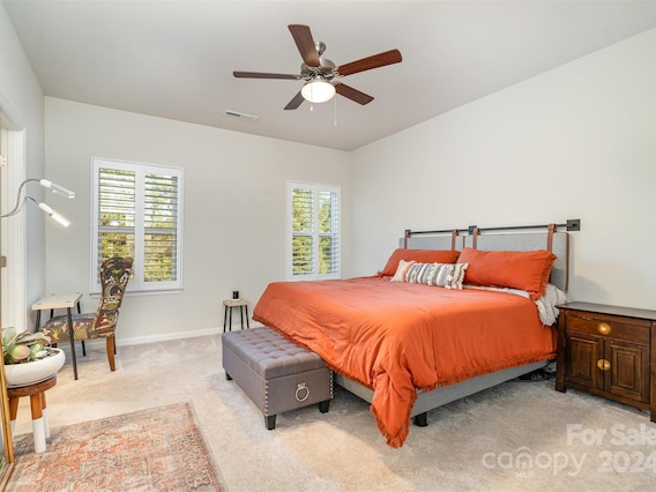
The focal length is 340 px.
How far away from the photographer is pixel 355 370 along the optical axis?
216 centimetres

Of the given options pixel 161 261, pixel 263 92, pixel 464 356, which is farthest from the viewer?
pixel 161 261

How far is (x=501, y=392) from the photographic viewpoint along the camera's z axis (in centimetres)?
289

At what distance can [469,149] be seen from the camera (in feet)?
13.5

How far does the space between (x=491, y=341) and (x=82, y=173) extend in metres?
4.58

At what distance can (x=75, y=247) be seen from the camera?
12.7 ft

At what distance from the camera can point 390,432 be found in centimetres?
182

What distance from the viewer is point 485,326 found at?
247 cm

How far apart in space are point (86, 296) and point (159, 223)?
3.91 ft

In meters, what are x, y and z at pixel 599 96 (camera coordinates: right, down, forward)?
(2.37, -1.31, 3.06)

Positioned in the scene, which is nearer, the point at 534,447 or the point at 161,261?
the point at 534,447

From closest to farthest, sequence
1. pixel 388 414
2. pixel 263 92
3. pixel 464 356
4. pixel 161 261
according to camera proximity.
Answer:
pixel 388 414, pixel 464 356, pixel 263 92, pixel 161 261

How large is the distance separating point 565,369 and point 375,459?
6.33 ft

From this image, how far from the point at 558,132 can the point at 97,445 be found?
4.45m

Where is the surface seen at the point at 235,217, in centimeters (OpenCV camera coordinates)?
(-136, -41, 494)

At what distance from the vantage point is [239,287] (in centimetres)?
496

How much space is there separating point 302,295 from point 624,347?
2.43 meters

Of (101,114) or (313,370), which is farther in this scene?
(101,114)

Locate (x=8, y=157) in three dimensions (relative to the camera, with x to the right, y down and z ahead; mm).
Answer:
(-2733, -755, 2822)

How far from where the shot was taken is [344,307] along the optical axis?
8.07 feet

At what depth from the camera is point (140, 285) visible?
13.8 ft

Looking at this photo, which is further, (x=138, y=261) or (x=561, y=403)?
(x=138, y=261)

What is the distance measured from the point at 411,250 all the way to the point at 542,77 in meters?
2.25
